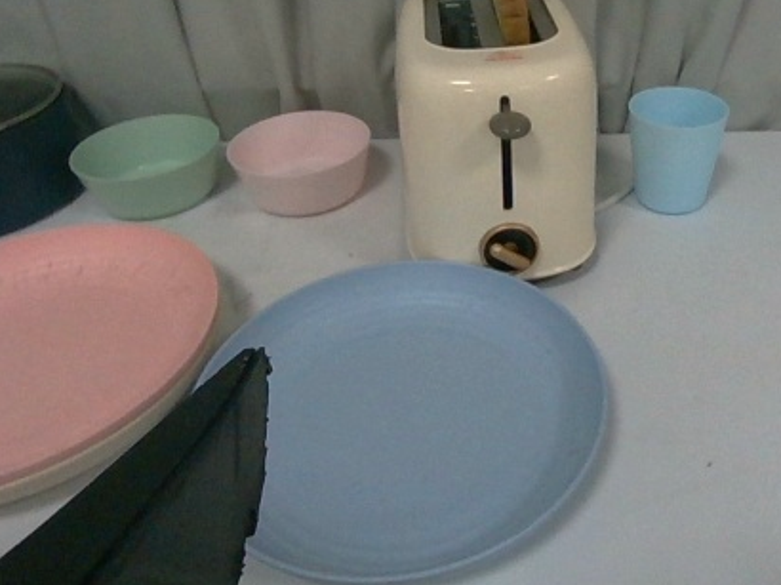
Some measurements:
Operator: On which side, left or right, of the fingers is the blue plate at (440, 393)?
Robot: left
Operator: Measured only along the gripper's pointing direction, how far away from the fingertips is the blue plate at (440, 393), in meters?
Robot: 0.243
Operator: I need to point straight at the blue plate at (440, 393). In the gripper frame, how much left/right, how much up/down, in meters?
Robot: left 0.035 / down 0.255
